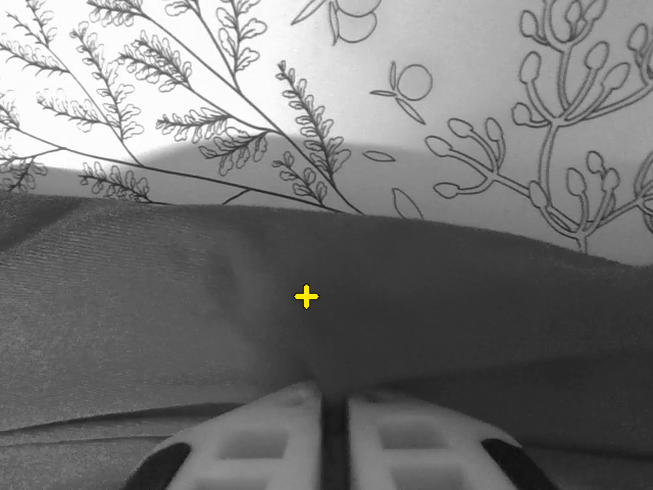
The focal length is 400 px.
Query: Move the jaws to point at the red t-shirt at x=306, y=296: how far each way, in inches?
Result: left 0.2 in, up 1.1 in
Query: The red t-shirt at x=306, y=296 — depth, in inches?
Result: around 3.3 in
